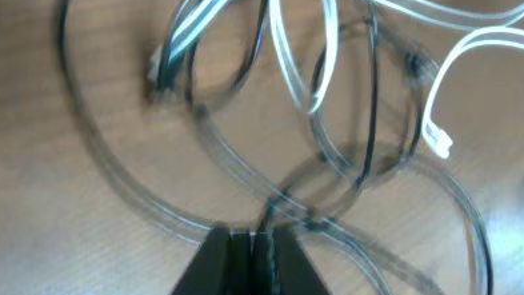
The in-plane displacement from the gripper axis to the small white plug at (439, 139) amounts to 15.9 centimetres to the right and 12.2 centimetres down.
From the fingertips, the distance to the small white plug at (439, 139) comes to 31.6 centimetres.
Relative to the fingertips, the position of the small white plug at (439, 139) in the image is higher.
